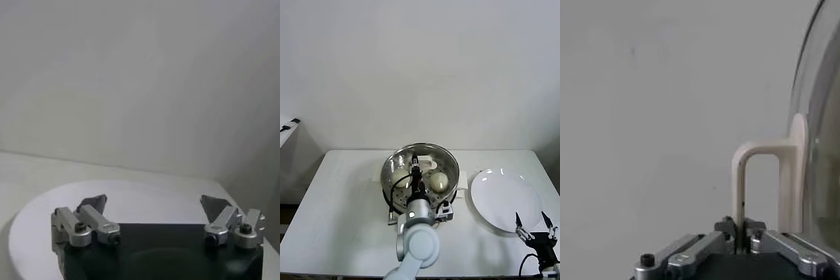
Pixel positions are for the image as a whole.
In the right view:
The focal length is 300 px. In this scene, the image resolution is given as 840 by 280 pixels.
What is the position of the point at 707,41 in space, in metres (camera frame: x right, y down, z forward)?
(0.013, -0.159, 0.498)

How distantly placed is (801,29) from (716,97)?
0.575 feet

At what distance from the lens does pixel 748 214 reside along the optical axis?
53.5cm

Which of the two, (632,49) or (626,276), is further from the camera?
(626,276)

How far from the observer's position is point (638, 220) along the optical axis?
1.812 ft

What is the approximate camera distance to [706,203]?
53.8 centimetres

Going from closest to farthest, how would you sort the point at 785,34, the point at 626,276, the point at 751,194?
1. the point at 785,34
2. the point at 751,194
3. the point at 626,276

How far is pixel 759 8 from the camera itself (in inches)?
19.13

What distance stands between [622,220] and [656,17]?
0.352m

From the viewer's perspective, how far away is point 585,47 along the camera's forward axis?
0.521 m

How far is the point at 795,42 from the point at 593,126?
0.366m

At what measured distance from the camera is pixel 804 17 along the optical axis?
48.3 centimetres

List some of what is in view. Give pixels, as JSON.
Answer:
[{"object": "glass lid", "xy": [831, 101]}]

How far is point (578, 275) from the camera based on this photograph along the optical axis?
0.578 metres

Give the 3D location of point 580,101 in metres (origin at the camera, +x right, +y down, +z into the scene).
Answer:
(-0.201, -0.065, 0.534)

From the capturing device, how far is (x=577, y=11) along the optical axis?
0.514 meters

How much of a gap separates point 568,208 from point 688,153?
244 mm

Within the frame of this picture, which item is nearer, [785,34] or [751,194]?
[785,34]
